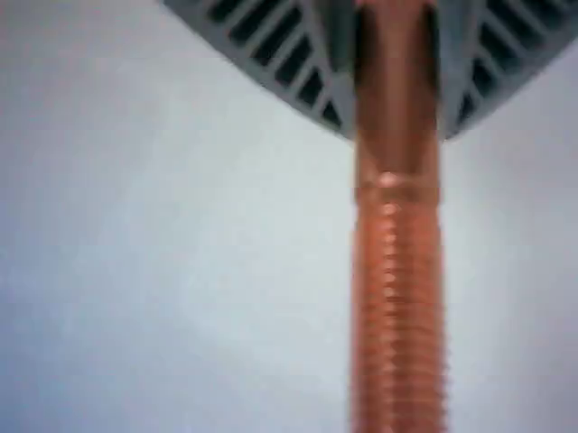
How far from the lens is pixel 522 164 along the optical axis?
0.176 m

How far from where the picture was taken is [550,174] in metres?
0.177

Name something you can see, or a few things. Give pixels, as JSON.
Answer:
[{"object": "bolt", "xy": [398, 271]}]

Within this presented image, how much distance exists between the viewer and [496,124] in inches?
6.70

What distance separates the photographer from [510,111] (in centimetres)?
16.8
